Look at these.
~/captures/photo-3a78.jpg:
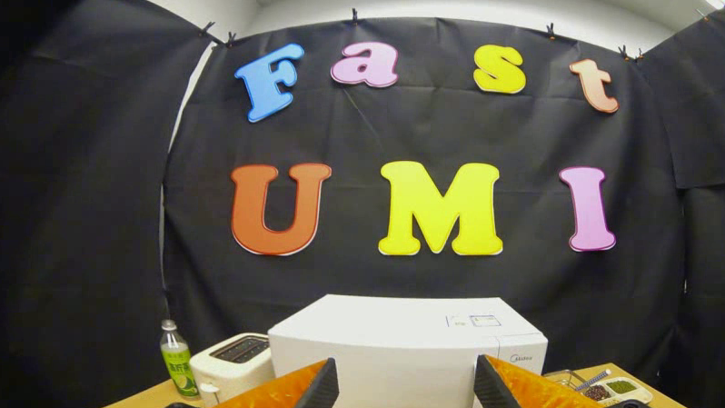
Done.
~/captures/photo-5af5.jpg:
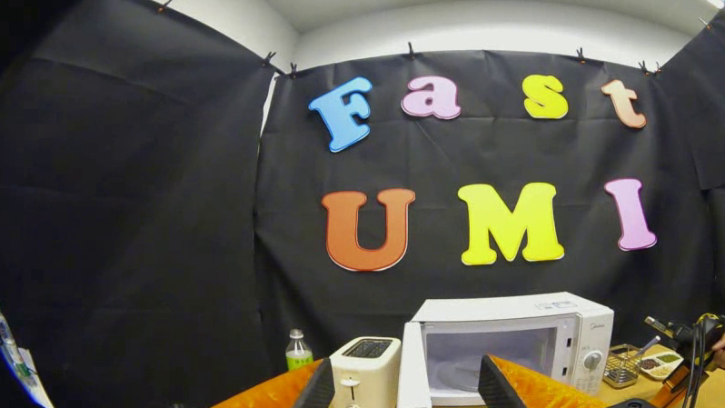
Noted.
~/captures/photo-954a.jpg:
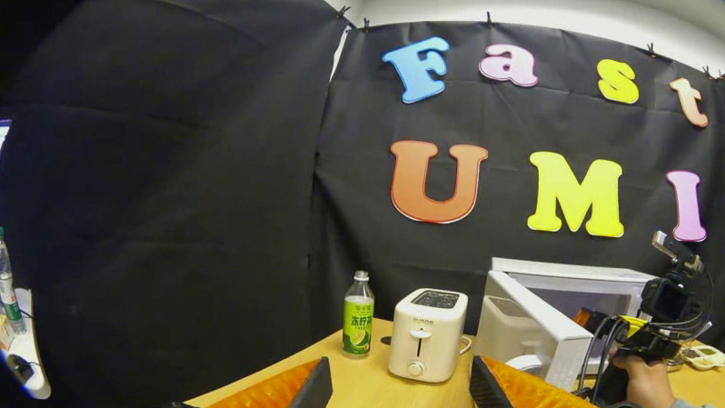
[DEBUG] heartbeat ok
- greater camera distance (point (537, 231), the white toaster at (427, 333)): Point (537, 231).
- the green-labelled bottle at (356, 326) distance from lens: 513mm.
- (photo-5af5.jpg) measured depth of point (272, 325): 949mm.
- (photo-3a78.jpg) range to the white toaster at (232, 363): 372mm.
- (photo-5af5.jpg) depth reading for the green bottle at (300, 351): 526mm.
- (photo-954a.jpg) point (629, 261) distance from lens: 634mm.
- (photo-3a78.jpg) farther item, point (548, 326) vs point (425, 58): Point (425, 58).
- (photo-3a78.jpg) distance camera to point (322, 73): 952mm.
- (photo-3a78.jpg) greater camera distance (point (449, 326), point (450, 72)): Point (450, 72).
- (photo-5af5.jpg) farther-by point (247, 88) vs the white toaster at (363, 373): 655mm.
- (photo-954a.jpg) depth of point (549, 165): 806mm.
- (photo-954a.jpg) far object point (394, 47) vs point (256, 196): Point (394, 47).
